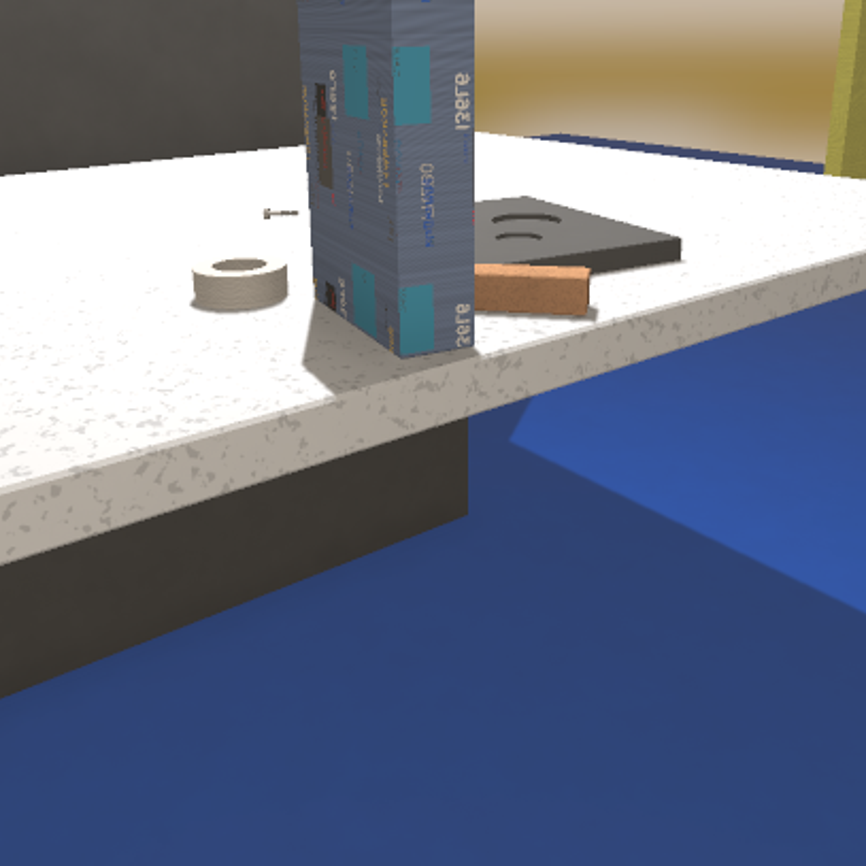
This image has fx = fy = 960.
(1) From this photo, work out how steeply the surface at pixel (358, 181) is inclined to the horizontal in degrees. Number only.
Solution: 90
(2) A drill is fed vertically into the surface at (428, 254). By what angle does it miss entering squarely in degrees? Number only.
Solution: 90
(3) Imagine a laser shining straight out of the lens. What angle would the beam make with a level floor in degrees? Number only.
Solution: 24
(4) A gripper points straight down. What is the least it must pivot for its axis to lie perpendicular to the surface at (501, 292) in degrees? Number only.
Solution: 90
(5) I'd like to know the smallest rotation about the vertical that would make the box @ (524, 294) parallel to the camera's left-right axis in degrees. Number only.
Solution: 12
